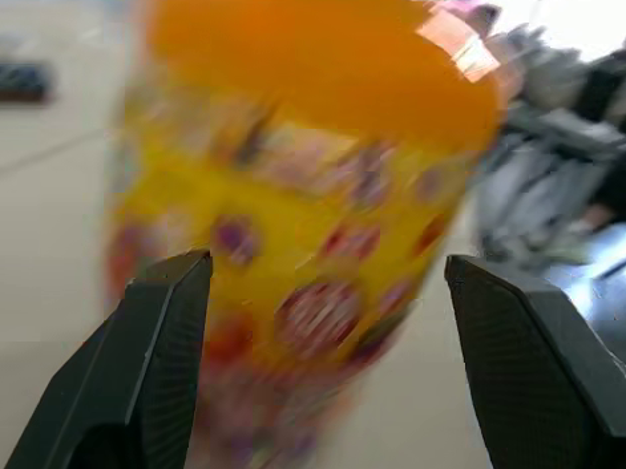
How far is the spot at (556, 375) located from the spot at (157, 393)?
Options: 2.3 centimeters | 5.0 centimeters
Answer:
5.0 centimeters
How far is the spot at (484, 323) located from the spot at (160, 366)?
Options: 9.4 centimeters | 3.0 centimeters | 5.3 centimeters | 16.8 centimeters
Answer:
5.3 centimeters
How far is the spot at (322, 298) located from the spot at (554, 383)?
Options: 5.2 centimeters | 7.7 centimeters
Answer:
7.7 centimeters
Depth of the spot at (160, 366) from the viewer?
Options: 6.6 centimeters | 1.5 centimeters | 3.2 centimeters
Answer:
6.6 centimeters
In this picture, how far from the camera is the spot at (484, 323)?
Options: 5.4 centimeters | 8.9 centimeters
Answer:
8.9 centimeters
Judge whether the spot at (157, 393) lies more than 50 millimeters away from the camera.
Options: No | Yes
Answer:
Yes
